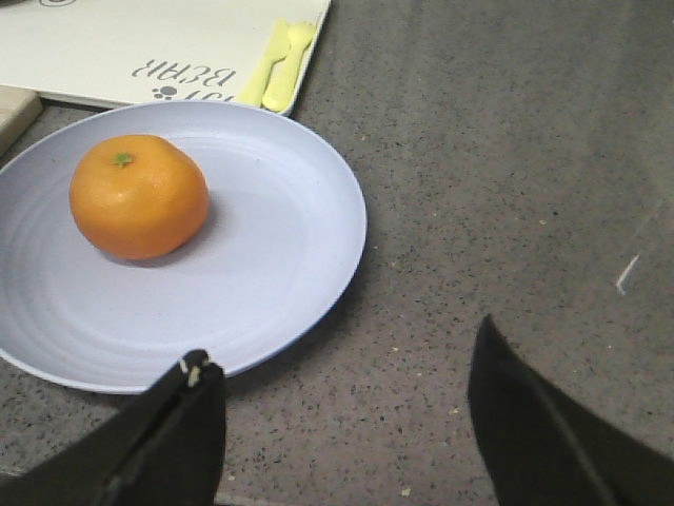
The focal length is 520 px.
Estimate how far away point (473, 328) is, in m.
0.299
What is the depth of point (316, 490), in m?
0.236
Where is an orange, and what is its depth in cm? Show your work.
Location: (139, 192)
Edges: (139, 135), (139, 259)
Size in the image = 259 − 135 = 124 px
True size ≈ 7.2 cm
Distance from the camera = focal length × true size ÷ size in the image = 520 × 7.2 ÷ 124 = 30.2 cm
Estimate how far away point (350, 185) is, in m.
0.335
